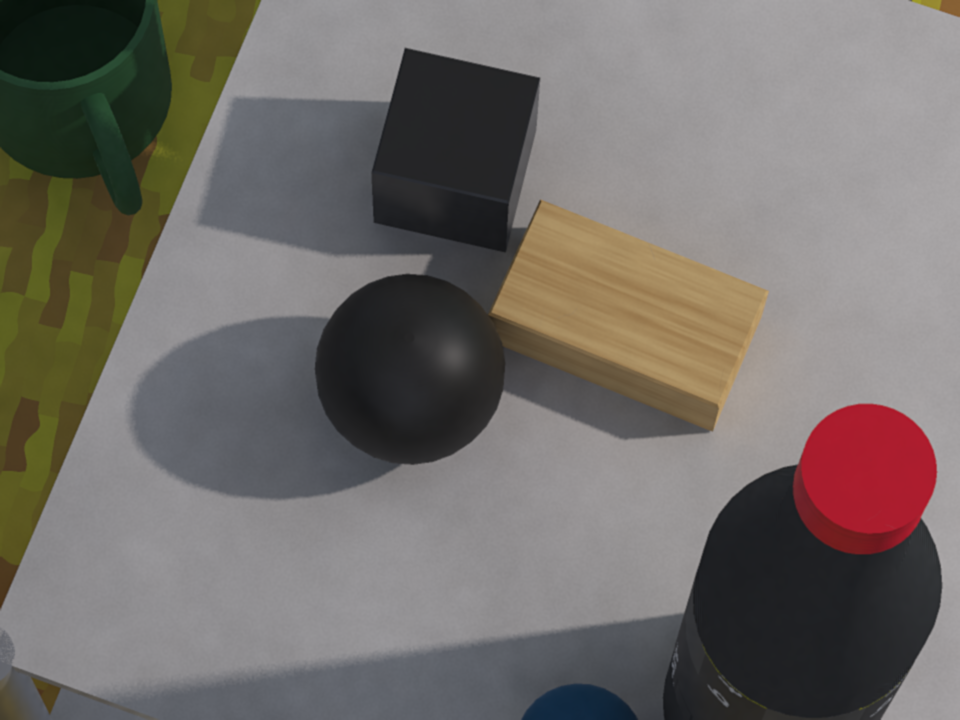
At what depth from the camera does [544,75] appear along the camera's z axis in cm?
99.7

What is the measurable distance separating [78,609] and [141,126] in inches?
14.14

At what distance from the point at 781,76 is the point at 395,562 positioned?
0.19 meters

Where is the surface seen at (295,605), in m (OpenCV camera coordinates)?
(-0.053, 0.071, 0.942)

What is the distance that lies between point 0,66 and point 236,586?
40.7 centimetres

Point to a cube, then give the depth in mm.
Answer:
(455, 149), 945 mm

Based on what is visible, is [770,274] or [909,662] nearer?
[909,662]

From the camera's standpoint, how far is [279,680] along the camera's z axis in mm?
934

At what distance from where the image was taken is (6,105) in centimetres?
122.0

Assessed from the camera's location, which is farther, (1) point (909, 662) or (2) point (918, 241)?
(2) point (918, 241)

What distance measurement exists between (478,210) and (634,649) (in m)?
0.14

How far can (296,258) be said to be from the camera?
3.204ft

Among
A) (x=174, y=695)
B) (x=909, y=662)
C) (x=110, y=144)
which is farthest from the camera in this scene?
(x=110, y=144)

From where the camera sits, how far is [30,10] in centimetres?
128.9

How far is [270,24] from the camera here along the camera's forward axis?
3.286ft

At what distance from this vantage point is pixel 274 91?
0.99 m

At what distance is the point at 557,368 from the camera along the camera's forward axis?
966 millimetres

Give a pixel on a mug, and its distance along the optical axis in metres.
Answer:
(91, 104), 1.204 metres

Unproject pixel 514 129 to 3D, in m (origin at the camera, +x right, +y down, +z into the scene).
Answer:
(0.010, -0.067, 0.947)
